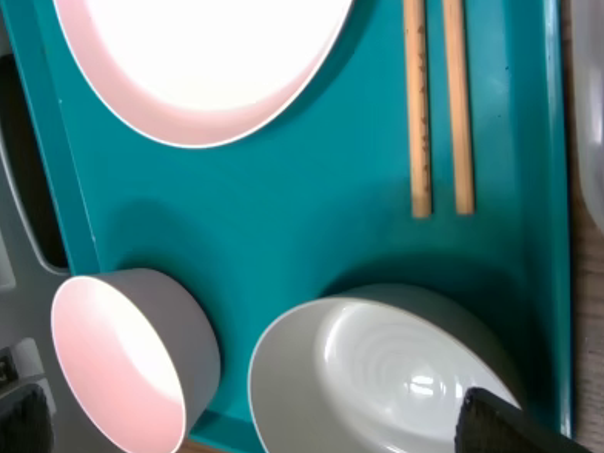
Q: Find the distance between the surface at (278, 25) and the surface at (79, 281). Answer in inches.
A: About 7.1 in apart.
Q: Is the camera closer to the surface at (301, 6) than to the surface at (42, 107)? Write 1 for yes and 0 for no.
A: 1
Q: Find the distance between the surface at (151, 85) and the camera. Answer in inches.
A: Roughly 10.3 in from the viewpoint.
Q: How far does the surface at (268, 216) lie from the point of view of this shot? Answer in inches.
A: Maybe 10.0 in.
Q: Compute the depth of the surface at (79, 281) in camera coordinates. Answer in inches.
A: Around 11.1 in.
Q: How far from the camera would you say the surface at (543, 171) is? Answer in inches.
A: The surface at (543, 171) sits about 7.1 in away.
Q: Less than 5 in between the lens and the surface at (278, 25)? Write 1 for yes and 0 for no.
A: 0
